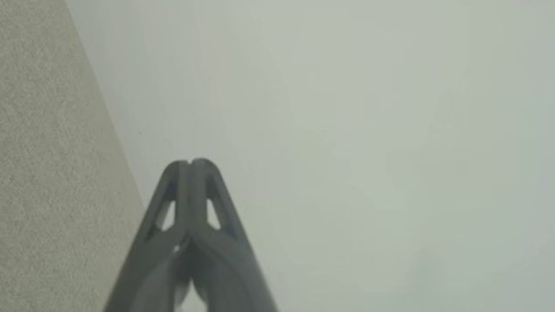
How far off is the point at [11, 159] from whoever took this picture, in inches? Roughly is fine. roughly 7 in
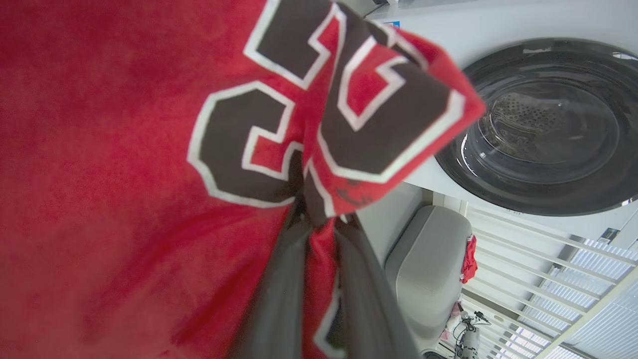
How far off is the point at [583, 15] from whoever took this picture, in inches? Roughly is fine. roughly 15 in
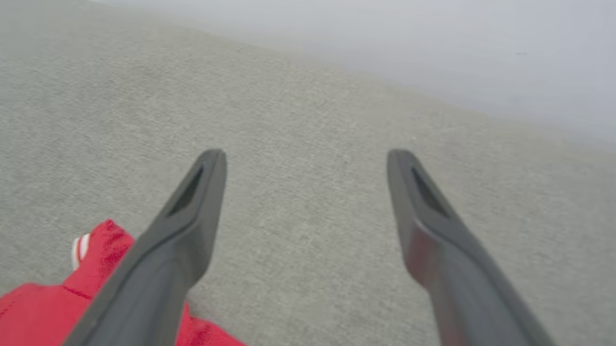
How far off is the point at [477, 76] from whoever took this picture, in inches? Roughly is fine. roughly 21 in
